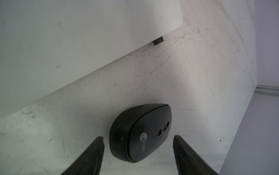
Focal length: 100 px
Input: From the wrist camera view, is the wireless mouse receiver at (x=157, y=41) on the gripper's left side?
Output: No
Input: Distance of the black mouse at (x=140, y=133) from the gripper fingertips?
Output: 1.1 cm
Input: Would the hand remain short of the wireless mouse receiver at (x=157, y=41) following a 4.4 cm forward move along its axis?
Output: Yes
